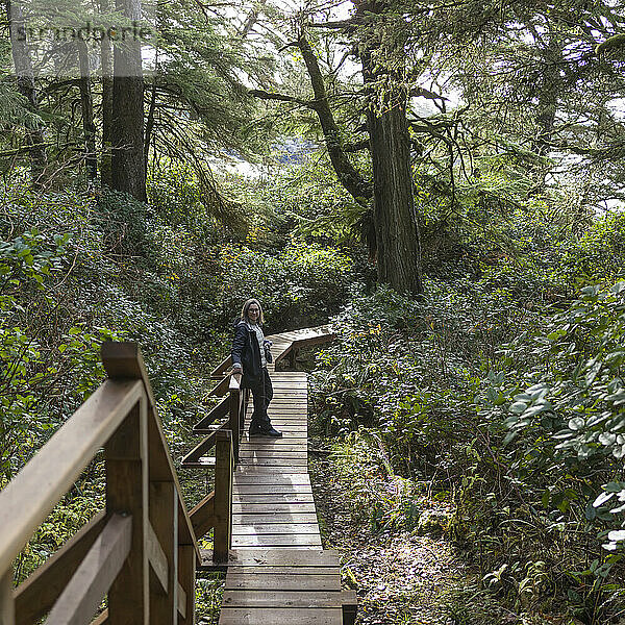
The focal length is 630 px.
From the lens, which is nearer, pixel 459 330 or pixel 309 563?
pixel 309 563

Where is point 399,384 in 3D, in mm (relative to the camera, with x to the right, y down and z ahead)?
(1185, 986, 8594)

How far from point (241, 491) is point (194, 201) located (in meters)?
11.8

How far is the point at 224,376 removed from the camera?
934cm

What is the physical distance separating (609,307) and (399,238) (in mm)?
9975

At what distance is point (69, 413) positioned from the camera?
686 cm

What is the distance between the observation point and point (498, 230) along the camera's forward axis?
16.0 metres

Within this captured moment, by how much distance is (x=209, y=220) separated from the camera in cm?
1738

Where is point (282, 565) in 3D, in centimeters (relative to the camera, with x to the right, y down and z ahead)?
(-24, 202, 505)

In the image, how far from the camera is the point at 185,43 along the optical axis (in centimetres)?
1498

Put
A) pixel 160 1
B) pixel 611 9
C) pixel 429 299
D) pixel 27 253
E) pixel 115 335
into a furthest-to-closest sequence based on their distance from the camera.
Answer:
pixel 160 1 → pixel 429 299 → pixel 611 9 → pixel 115 335 → pixel 27 253

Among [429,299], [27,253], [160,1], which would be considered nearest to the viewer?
[27,253]

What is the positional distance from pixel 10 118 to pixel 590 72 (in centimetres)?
858

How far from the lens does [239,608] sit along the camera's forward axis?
438 cm

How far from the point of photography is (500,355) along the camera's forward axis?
7750 mm

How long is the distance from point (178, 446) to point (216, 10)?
12411mm

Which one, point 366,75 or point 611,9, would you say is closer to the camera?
point 611,9

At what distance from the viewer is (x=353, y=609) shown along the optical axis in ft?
14.8

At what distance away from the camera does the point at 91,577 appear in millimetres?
1414

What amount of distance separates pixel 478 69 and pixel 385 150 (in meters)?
4.57

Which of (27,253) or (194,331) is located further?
(194,331)

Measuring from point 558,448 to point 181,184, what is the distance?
1536cm

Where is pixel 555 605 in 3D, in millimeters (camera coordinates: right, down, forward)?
(1790, 2158, 4645)
